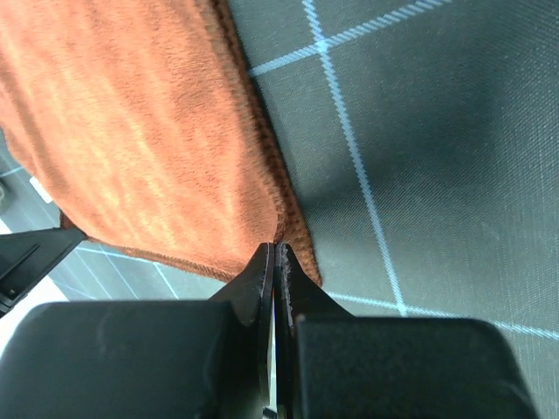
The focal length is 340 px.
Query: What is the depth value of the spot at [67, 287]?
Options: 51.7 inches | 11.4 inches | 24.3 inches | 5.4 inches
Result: 24.3 inches
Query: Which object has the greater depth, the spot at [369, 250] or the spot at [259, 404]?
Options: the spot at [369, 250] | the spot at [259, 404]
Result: the spot at [369, 250]
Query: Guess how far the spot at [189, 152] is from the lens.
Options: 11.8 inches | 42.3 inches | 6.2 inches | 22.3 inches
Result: 6.2 inches
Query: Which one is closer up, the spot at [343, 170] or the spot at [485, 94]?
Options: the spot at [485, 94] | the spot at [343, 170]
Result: the spot at [485, 94]
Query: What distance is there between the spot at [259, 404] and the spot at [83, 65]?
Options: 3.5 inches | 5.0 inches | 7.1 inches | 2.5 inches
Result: 7.1 inches
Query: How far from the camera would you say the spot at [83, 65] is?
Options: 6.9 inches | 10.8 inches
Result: 6.9 inches
